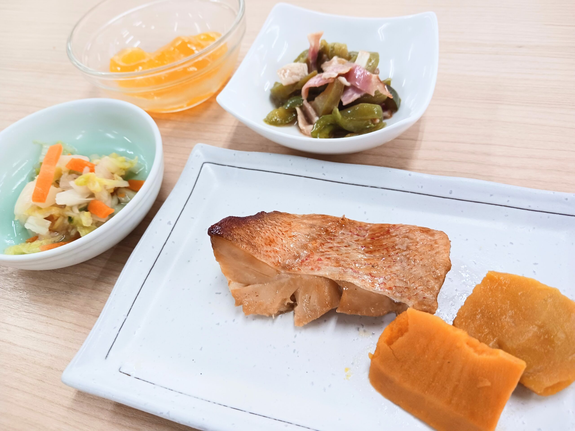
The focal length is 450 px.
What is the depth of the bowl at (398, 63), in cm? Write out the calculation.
Endpoints: (217, 96), (432, 95)
Real span ≈ 13.0 cm
Span in pixels = √((432 - 217)² + (96 - 95)²) = 215 px
Depth = focal length · real span / span in pixels = 450 · 13.0 / 215 = 27.2 cm
